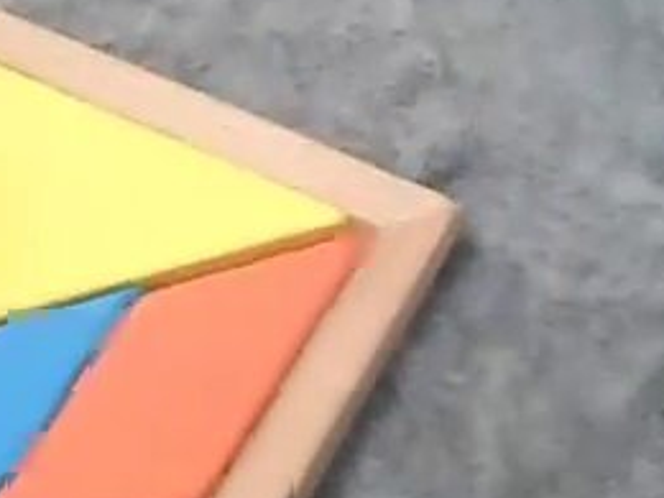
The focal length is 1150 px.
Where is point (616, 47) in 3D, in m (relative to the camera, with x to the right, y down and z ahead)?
(0.048, -0.034, 0.195)

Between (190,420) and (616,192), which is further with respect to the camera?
(616,192)

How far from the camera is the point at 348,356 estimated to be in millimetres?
161

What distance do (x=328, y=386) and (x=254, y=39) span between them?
0.227 ft

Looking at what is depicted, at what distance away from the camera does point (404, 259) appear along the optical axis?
16.8 centimetres

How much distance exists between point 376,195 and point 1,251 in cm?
5.6

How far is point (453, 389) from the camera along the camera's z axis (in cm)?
16.7

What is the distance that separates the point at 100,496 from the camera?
15.3cm

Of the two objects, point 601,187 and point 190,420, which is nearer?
point 190,420

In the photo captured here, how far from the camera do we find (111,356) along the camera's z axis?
164 millimetres

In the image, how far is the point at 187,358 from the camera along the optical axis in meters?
0.163

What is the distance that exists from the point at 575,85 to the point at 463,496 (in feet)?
0.241

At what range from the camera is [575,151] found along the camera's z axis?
18.5cm

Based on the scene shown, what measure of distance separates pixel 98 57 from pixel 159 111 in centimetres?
1.6

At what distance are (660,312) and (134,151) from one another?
84 millimetres

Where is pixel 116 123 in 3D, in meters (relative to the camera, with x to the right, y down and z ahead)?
(-0.034, -0.019, 0.185)

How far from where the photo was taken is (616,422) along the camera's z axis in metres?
0.163

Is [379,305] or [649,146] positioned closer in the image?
[379,305]

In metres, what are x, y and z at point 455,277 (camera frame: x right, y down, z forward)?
(0.019, 0.004, 0.176)

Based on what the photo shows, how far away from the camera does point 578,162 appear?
0.184 metres

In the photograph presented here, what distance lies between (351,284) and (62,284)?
0.139 ft
